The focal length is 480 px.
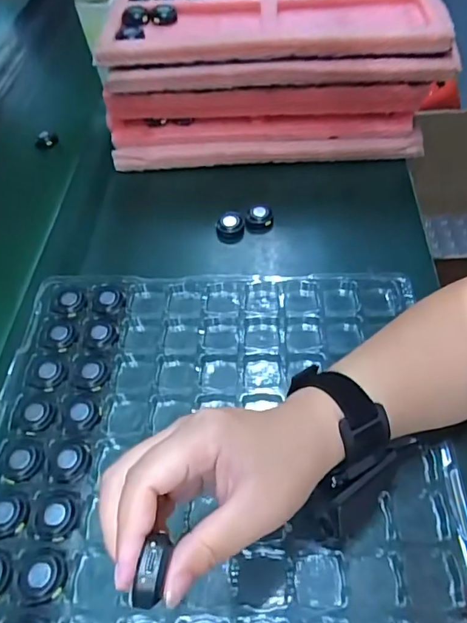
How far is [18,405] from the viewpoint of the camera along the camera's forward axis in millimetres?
401

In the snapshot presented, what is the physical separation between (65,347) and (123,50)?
0.32m

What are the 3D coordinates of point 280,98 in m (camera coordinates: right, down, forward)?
(0.053, -0.240, 0.524)

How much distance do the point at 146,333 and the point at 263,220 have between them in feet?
0.58

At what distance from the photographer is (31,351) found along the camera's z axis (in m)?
0.43

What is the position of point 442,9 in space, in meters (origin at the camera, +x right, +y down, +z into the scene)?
(0.222, -0.320, 0.480)

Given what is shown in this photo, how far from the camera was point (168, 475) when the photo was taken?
0.735 ft

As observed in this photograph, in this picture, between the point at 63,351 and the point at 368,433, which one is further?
the point at 63,351

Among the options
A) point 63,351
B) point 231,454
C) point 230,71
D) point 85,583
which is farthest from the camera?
point 230,71

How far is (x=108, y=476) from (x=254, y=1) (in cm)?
55.5

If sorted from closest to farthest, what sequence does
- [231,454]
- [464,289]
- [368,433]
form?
[231,454] < [368,433] < [464,289]

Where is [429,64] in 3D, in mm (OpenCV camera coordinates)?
(208, -262, 483)

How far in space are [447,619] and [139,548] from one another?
21.2 cm

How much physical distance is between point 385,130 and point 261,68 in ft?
0.54

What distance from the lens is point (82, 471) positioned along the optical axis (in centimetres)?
36.9

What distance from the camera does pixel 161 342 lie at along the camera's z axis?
0.43 m

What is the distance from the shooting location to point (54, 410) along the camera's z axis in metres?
0.40

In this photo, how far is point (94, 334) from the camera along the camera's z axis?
437 mm

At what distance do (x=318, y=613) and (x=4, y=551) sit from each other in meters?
0.21

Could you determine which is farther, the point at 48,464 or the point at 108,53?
the point at 108,53

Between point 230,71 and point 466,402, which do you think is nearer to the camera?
point 466,402

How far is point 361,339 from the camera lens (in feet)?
1.40

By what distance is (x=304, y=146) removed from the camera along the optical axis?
56.2 cm
